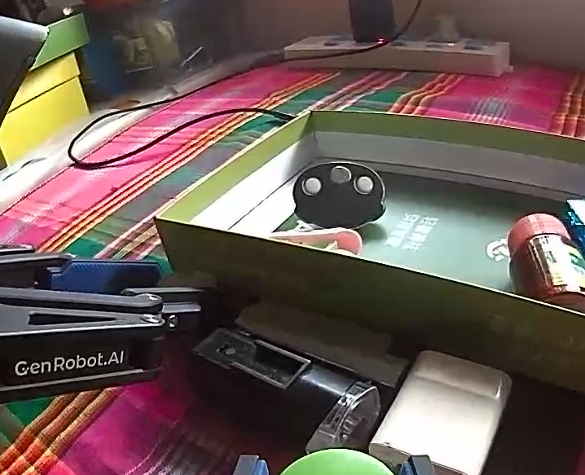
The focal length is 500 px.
**What depth would a depth sensor at the camera report for the spot at pixel (182, 260)?**
approximately 9.0 inches

**Next, the distance between the spot at pixel (22, 253) and the spot at pixel (81, 163).**
approximately 10.7 inches

**Depth of the spot at pixel (298, 47) from the viewer?**
approximately 23.1 inches

**From the camera, how far is the spot at pixel (203, 204)?**
approximately 10.0 inches

**Please estimate how far the spot at pixel (203, 204) lies from the spot at pixel (298, 47).**
approximately 15.8 inches

**If I'm looking through this camera, how far away is the spot at pixel (18, 81)?**
approximately 4.4 inches

**How far does the spot at pixel (81, 163) lie from the point of view of this shot?**
approximately 17.5 inches

